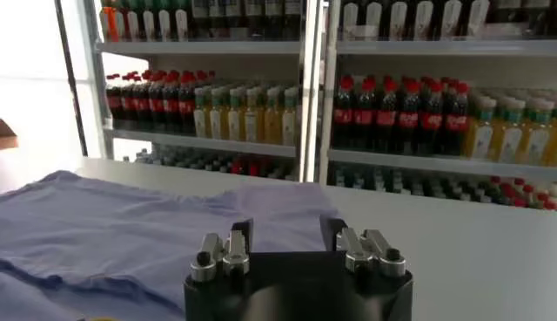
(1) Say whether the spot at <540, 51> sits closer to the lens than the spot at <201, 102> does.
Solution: yes
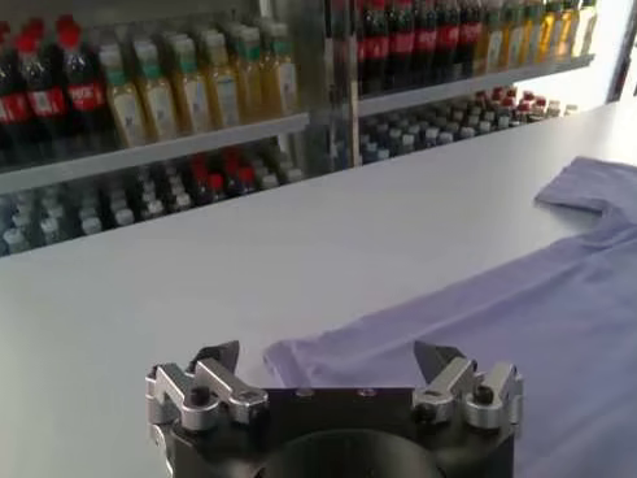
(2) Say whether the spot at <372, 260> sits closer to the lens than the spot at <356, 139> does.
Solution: yes
